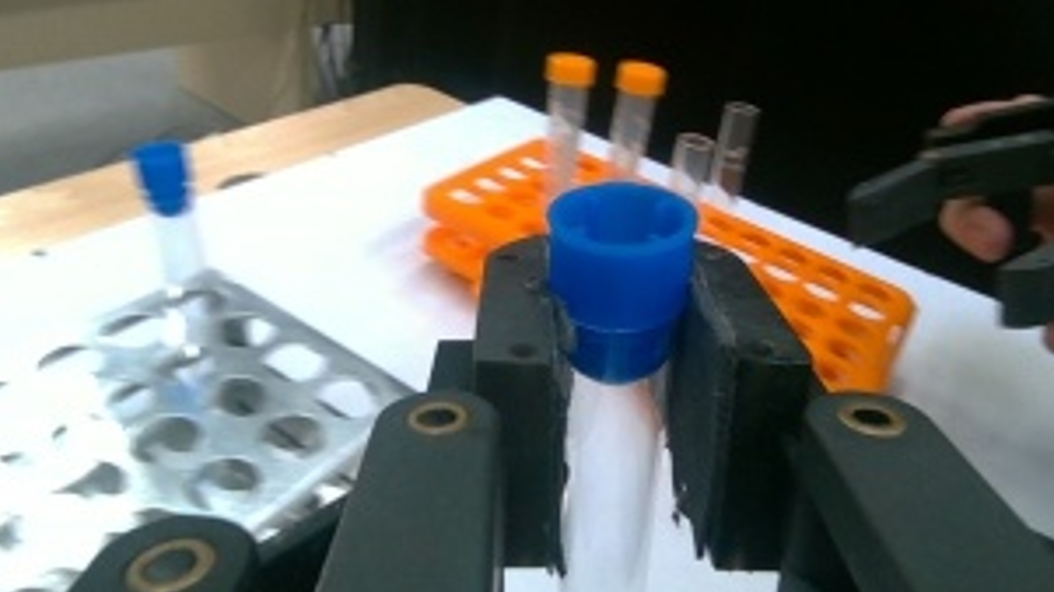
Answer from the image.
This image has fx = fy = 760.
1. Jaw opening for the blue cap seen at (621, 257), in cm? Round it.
Side to side, the width of the blue cap seen at (621, 257) is about 2 centimeters.
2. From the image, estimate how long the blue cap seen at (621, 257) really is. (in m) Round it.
Measured along its longest side, the blue cap seen at (621, 257) is about 0.03 meters.
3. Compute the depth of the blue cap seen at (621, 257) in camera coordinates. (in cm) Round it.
From where the picture was taken, the blue cap seen at (621, 257) is about 9 centimeters away.
